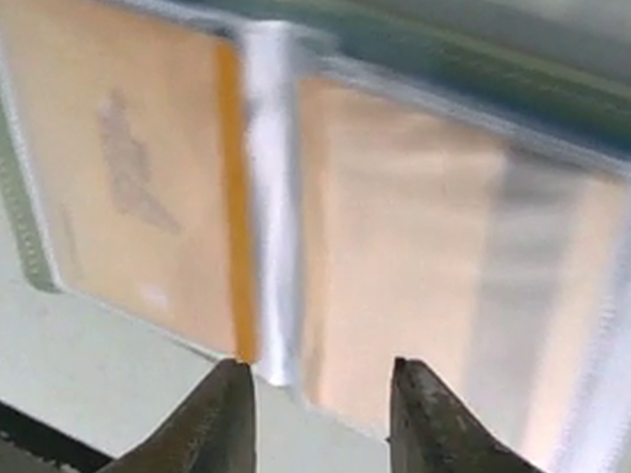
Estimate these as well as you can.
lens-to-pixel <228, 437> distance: 0.111 m
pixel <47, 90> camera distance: 0.198 m
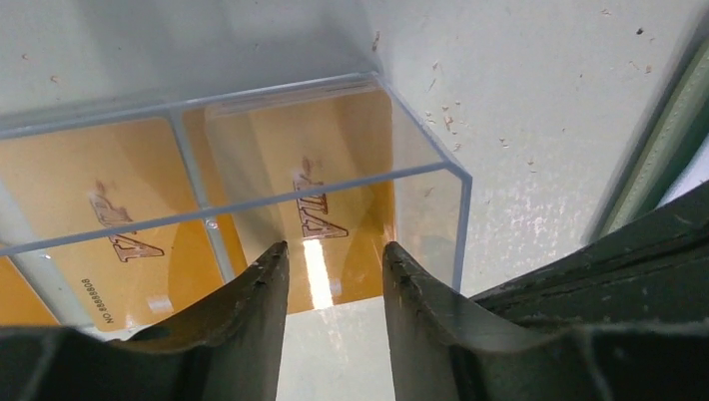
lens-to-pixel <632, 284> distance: 0.071 m
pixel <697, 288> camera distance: 0.059 m
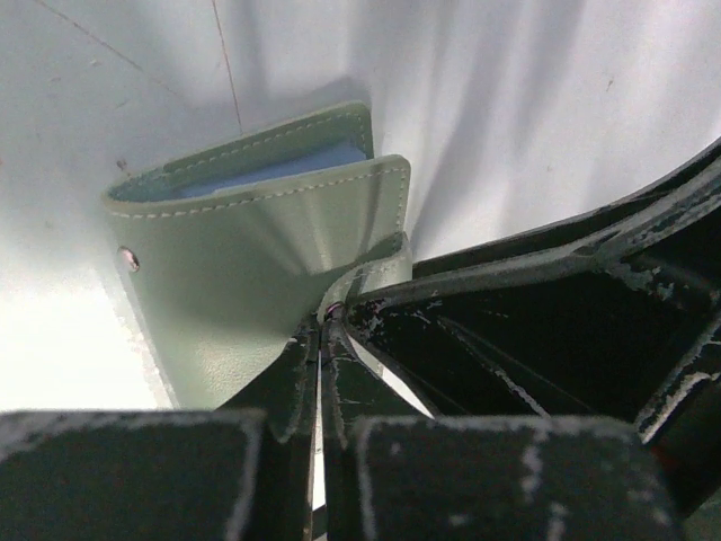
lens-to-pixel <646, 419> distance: 0.092 m
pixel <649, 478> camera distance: 0.032 m
